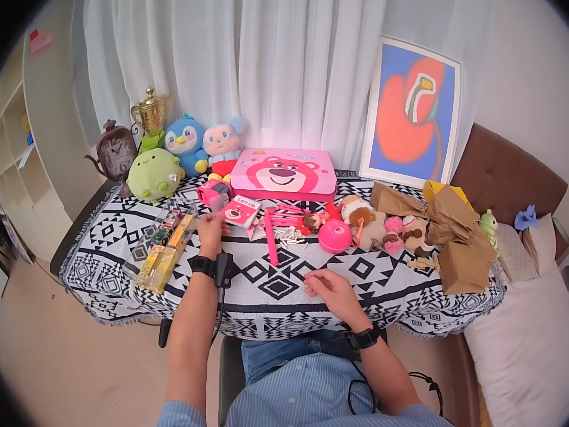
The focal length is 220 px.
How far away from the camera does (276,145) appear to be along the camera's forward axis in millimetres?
770

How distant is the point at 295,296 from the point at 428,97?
2.599 feet

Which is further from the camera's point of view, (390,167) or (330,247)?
(390,167)

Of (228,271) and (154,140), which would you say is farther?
(154,140)

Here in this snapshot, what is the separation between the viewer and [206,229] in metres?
0.469

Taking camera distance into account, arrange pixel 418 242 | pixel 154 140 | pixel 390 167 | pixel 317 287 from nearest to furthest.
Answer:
pixel 317 287, pixel 418 242, pixel 154 140, pixel 390 167

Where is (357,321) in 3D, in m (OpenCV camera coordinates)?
(0.131, 0.196, 0.344)

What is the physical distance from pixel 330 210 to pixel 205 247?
329 millimetres

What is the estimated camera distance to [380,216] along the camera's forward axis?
546mm

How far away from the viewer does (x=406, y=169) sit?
0.711m

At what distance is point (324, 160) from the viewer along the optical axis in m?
0.711

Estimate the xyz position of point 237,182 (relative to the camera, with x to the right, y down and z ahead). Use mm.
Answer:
(-134, -89, 613)

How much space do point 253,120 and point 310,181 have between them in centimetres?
30.6

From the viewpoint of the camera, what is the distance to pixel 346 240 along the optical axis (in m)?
0.503

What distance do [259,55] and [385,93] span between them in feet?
1.467

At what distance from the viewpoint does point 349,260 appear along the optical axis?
0.501m

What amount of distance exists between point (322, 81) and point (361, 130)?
0.748 feet

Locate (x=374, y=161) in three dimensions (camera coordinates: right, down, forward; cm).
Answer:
(32.4, -19.2, 72.4)

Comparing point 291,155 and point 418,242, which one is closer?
point 418,242

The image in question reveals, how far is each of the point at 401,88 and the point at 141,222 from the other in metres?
0.985

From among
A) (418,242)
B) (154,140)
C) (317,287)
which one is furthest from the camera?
(154,140)

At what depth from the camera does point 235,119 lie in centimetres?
68.3

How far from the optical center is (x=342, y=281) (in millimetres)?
391
